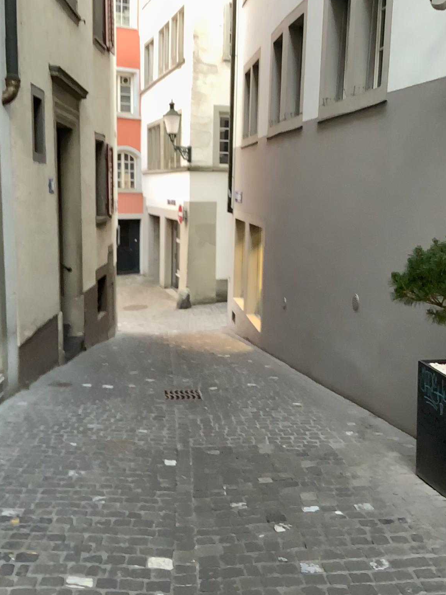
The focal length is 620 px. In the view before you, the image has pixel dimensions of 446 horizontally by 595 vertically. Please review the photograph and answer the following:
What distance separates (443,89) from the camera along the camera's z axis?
425cm

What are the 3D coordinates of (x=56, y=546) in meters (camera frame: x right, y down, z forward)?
(-0.75, 1.11, 2.81)

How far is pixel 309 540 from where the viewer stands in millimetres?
2979

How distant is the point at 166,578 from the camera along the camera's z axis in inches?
103

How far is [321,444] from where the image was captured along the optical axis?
452 cm

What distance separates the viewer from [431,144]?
439 cm

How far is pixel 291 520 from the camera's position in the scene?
320 centimetres

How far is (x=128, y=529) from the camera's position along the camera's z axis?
120 inches

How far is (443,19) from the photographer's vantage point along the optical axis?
4.06 meters

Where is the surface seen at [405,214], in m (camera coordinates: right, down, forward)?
(1.38, -0.63, 4.72)

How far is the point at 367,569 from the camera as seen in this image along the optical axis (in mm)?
2716

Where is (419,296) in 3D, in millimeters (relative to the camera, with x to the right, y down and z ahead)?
(1116, -9, 3560)
